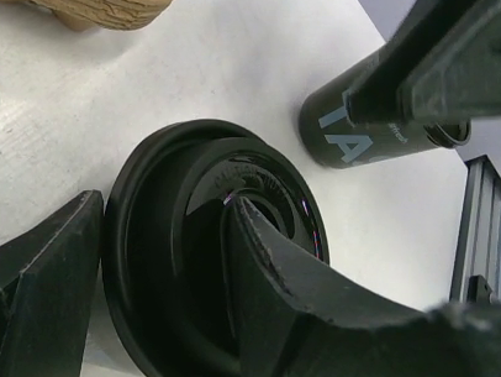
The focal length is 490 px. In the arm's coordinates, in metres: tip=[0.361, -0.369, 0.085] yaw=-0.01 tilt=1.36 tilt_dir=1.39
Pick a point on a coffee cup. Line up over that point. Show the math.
Coffee cup: at (170, 286)
Where the gripper would land: (162, 206)
Error right in the image ~ -0.008 m
Error up in the image ~ -0.027 m
Image right, in the arm's axes = (cos(yaw), sin(yaw)) = (cos(-0.01), sin(-0.01)) = (1.000, -0.010)
Image up, in the arm's axes = (-sin(yaw), cos(yaw)) = (0.010, 1.000)
Move = error right * image right + error up * image up = -0.008 * (1.000, -0.010) + (-0.027) * (0.010, 1.000) = (-0.008, -0.027) m
Goal = tip + move = (0.361, -0.369) + (-0.008, -0.027) = (0.353, -0.396) m
Distance to move = sqrt((-0.008)**2 + (-0.027)**2) = 0.028 m
Lined up already (within 0.02 m)? 0.028 >= 0.02, so no
